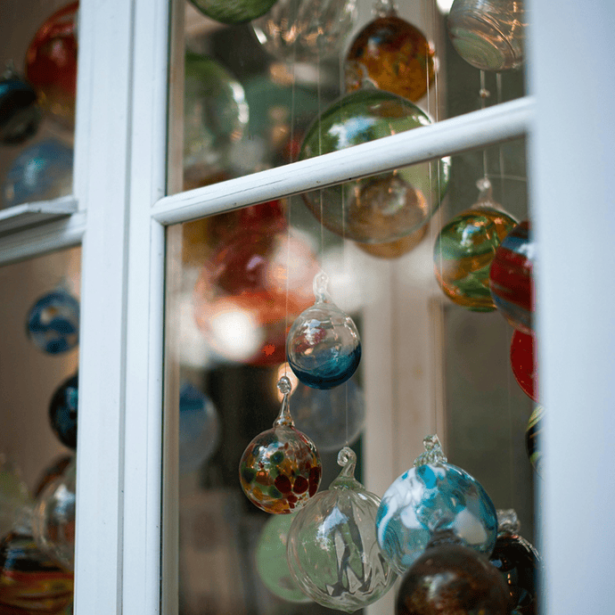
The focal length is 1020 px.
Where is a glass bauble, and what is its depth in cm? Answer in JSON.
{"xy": [339, 545], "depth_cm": 72.8}
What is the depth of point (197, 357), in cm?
89.0
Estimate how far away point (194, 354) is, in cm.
88.6
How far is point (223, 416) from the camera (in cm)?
88.4
